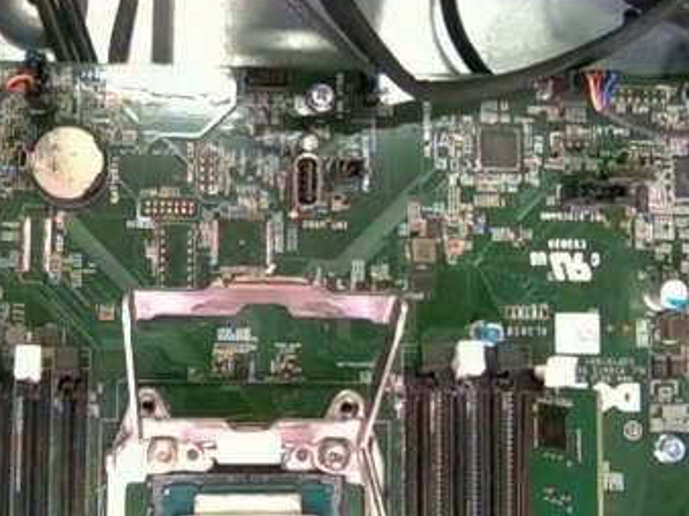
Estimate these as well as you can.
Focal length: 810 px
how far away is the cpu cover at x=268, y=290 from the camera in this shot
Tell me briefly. Roughly 8.8 in from the viewpoint.
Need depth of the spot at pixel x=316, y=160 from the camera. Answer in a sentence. I'd estimate 8.6 in.
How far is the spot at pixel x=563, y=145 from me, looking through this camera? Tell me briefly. Around 9.7 in.
